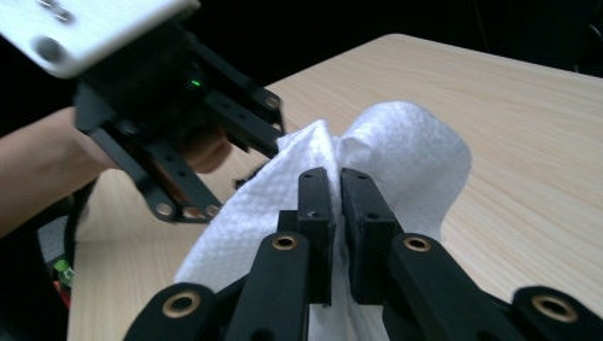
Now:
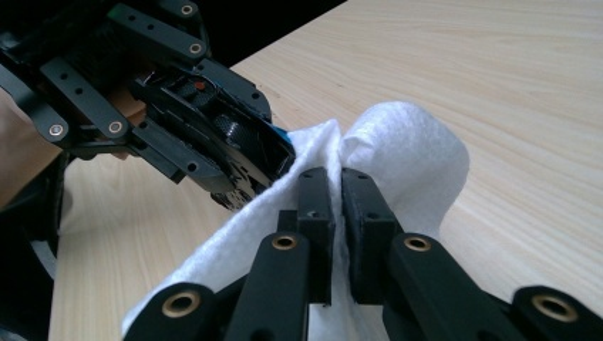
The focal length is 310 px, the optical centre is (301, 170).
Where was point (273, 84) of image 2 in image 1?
[294, 117]
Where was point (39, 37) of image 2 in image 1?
[140, 93]
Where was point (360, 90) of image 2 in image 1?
hidden
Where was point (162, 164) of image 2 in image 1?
moved
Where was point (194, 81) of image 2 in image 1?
moved
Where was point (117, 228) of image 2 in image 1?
[136, 243]
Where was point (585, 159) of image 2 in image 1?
[582, 235]
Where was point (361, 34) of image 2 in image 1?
[380, 80]
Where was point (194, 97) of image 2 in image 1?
moved
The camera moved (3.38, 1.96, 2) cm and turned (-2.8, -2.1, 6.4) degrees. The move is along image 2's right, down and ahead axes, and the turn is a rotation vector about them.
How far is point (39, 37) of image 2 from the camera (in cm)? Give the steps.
Match in image 1: (140, 93)
Lens distortion: small
With the camera's turn undone = (140, 93) rotated by (2.8, 2.1, -6.4) degrees = (144, 96)
Parallax in x = 144 - 39 = 105 px
Pixels from centre = 144 - 301 = -157 px
Depth = (focal length × move right - pixels from centre × move ahead) / parallax = (310 × 3.38 - (-157) × 2) / 105 = (1047.8 - (-314)) / 105 = 1361.8 / 105 = 13.0 cm
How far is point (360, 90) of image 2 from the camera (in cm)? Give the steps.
Match in image 1: hidden, so can't triangulate
Depth by eye ≈ 33.8 cm
